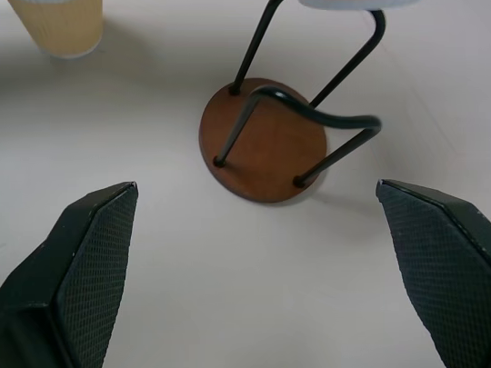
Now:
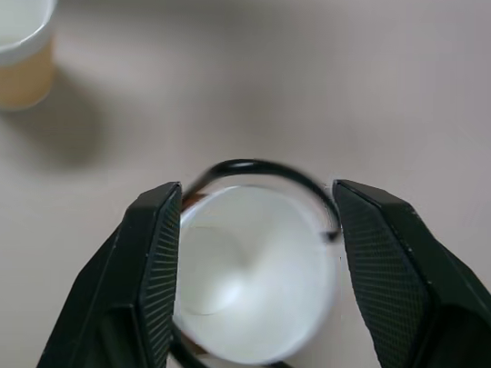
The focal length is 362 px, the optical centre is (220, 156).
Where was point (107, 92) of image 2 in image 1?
[153, 29]
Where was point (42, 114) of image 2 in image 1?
[106, 59]
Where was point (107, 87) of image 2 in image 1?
[151, 26]
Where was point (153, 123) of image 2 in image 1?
[199, 45]
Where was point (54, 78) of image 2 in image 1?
[105, 29]
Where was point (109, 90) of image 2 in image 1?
[154, 27]
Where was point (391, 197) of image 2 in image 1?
on the gripper
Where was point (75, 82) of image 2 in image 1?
[123, 28]
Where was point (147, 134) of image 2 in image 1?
[197, 55]
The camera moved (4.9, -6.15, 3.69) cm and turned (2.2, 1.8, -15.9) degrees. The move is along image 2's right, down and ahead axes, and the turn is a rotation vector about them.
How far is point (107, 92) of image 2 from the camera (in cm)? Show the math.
Same point in image 1: (153, 29)
Lens distortion: small
Without the rotation = (153, 29) rotated by (-2.2, -1.8, 15.9) degrees = (178, 29)
Disparity in x = 178 - 107 = 71 px
Pixels from centre = 178 - 220 = -42 px
Depth = (focal length * move right - pixels from centre * move ahead) / disparity = (362 * 4.9 - (-42) * 3.69) / 71 = (1773.8 - (-154.98)) / 71 = 1928.78 / 71 = 27.2 cm
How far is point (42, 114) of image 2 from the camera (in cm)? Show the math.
Same point in image 1: (106, 59)
Lens distortion: small
Without the rotation = (106, 59) rotated by (-2.2, -1.8, 15.9) degrees = (124, 44)
Disparity in x = 124 - 42 = 82 px
Pixels from centre = 124 - 220 = -96 px
Depth = (focal length * move right - pixels from centre * move ahead) / disparity = (362 * 4.9 - (-96) * 3.69) / 82 = (1773.8 - (-354.24)) / 82 = 2128.04 / 82 = 26.0 cm
